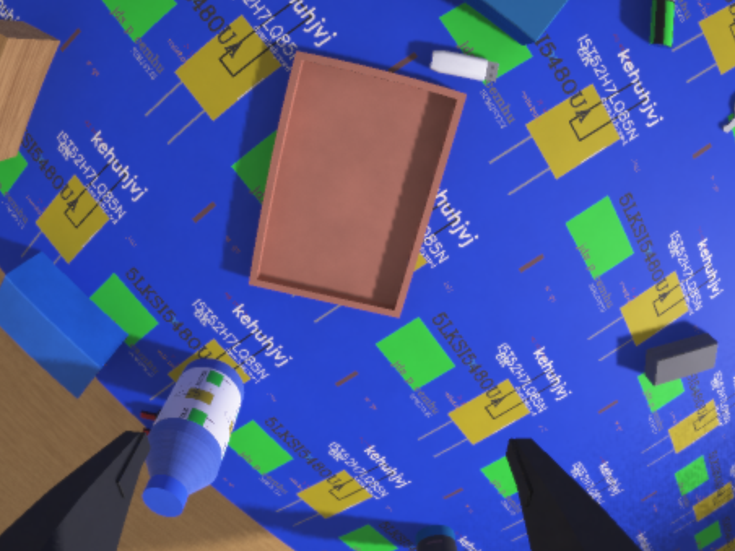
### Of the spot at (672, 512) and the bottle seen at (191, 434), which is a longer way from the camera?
the spot at (672, 512)

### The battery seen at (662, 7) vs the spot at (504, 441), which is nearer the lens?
the battery seen at (662, 7)

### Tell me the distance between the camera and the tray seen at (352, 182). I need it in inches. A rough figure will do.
14 inches

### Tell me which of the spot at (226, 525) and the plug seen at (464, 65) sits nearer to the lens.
the plug seen at (464, 65)

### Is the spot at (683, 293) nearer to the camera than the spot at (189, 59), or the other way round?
the spot at (189, 59)

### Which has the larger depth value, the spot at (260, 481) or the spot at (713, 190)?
the spot at (260, 481)

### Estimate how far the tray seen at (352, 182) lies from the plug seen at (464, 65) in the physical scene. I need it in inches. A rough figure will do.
5 inches

